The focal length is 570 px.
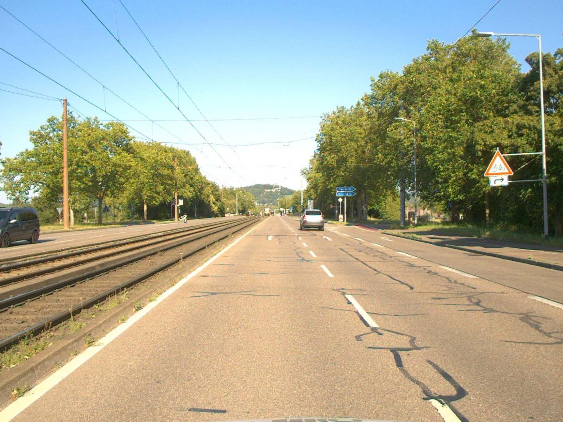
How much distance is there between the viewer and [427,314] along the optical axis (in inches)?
340

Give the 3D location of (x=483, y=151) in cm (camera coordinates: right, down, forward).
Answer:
(977, -274, 2736)

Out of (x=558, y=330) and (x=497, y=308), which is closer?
(x=558, y=330)

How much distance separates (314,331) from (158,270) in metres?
8.74

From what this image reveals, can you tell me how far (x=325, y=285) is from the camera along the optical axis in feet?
38.8

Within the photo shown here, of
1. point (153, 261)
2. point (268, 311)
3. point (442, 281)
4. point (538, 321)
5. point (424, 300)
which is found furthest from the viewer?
point (153, 261)

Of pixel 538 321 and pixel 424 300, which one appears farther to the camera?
pixel 424 300

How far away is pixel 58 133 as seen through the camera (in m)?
67.2

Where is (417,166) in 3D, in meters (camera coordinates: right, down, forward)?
(12.05, -3.79, 50.26)

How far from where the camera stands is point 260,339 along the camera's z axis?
6887 mm

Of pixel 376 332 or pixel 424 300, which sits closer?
pixel 376 332

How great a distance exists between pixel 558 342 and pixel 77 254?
62.3 feet

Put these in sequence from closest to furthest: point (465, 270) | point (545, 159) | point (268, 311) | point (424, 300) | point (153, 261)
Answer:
point (268, 311)
point (424, 300)
point (465, 270)
point (153, 261)
point (545, 159)

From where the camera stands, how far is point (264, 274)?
14007 mm

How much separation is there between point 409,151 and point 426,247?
87.8ft

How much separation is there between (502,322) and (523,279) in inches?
228

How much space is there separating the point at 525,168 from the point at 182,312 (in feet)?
73.2

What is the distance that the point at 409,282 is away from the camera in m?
12.3

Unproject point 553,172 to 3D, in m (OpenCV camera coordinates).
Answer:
(11.80, -1.60, 24.52)

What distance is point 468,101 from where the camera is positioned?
1534 inches

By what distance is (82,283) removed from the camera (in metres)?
13.6

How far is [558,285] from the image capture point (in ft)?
39.8

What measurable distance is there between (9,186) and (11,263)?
5017 centimetres
